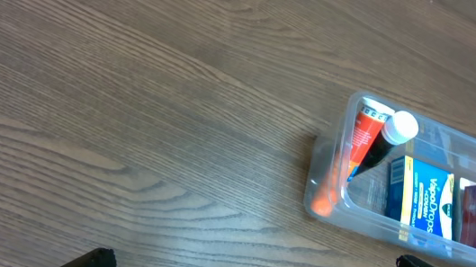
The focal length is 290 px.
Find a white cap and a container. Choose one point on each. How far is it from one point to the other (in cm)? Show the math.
White cap: pixel (399, 130), depth ≈ 29.1 cm
Container: pixel (442, 146), depth ≈ 35.9 cm
Gap in the image plane ≈ 8.8 cm
Depth gap = 35.9 - 29.1 = 6.8 cm
Total distance = sqrt(gap in the image plane^2 + depth gap^2) = sqrt(8.8^2 + 6.8^2) = 11.1 cm
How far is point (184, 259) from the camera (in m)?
0.30
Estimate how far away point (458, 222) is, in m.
0.38
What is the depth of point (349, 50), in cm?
45.8
